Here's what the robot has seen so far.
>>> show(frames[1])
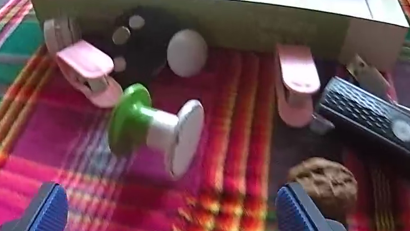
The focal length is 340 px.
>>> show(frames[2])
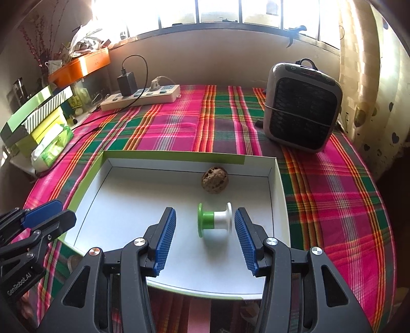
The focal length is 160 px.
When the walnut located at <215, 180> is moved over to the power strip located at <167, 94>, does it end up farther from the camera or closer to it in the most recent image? Farther
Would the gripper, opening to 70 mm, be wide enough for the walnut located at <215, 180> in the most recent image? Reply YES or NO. YES
